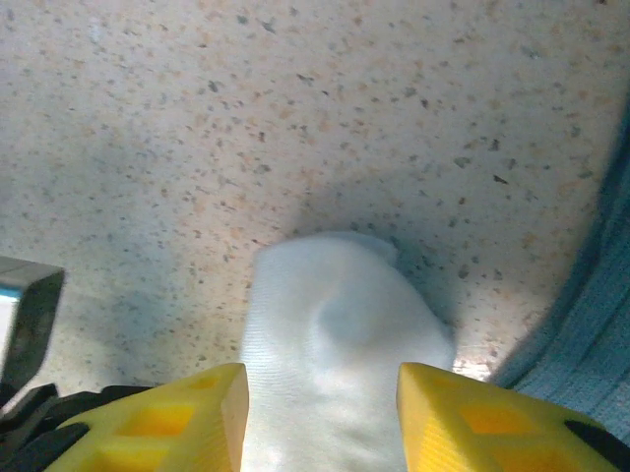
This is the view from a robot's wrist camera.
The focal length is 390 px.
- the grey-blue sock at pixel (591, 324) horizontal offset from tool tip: 70 millimeters right
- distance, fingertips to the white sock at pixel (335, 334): 33 millimeters
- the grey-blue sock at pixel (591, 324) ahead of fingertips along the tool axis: 12 millimeters
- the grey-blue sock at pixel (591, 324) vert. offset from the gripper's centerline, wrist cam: 8 millimeters up
